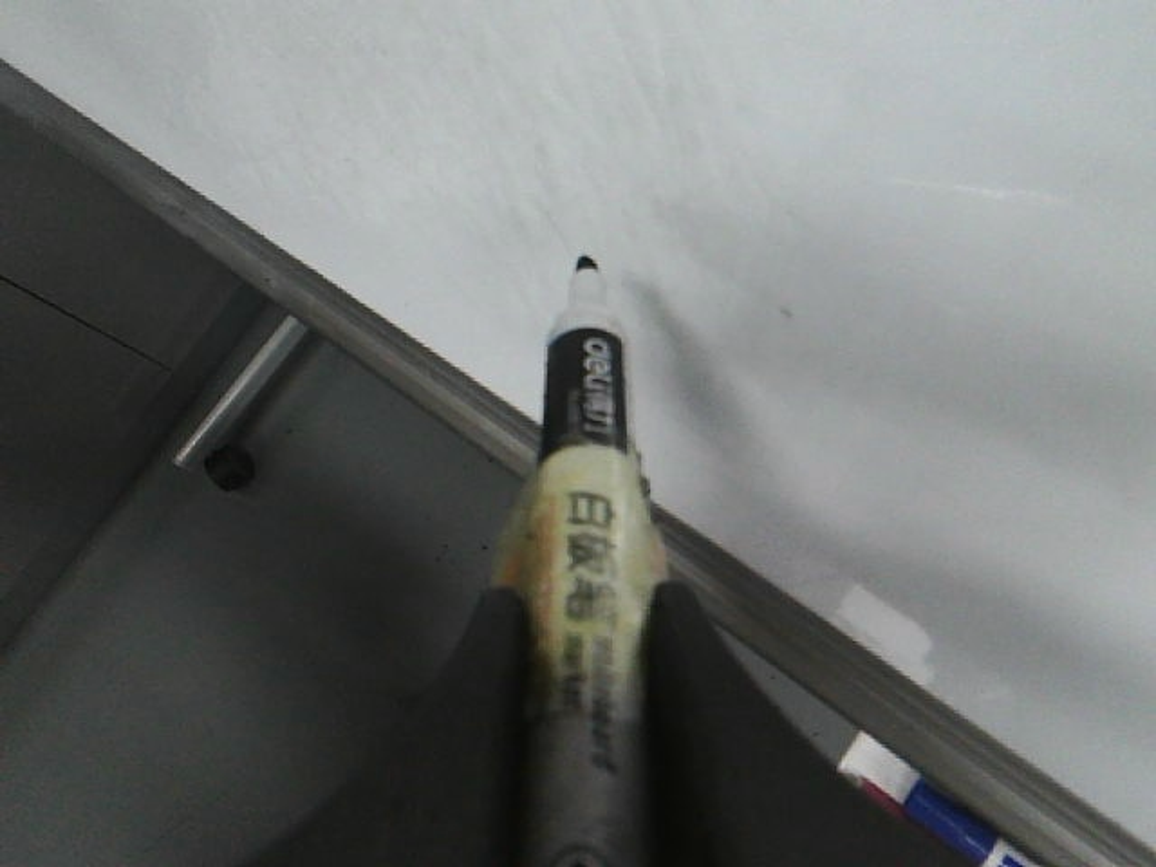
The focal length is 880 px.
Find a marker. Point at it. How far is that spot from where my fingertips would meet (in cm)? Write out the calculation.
Where the fingertips would meet: pixel (590, 655), depth ≈ 11.7 cm
Marker: pixel (580, 551), depth ≈ 11.4 cm
Ahead = object depth - fingertip depth = 11.4 - 11.7 = -0.3 cm
Right of the fingertips ≈ -0.1 cm
Down from the fingertips ≈ -1.4 cm
Distance = √(ahead² + right² + down²) = √((-0.3)² + (-0.1)² + (-1.4)²) = 1.4 cm
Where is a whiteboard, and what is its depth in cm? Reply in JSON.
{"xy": [869, 221], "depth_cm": 16.6}
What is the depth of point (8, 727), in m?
1.352
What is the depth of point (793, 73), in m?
0.163
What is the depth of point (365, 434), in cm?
130.2
